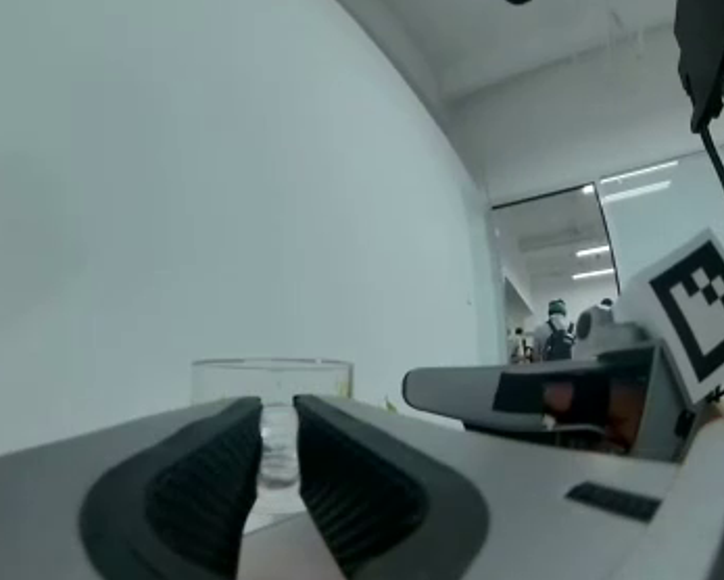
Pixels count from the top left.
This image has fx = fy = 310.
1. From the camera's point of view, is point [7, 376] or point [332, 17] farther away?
Point [332, 17] lies farther out.
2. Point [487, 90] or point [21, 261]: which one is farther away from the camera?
I think point [487, 90].
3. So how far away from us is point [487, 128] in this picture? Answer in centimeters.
It's 254.7 centimeters away.
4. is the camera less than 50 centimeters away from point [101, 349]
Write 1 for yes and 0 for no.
1
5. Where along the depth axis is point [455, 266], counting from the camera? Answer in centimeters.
Around 164.8 centimeters.
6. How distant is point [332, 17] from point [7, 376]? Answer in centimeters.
About 140.7 centimeters.
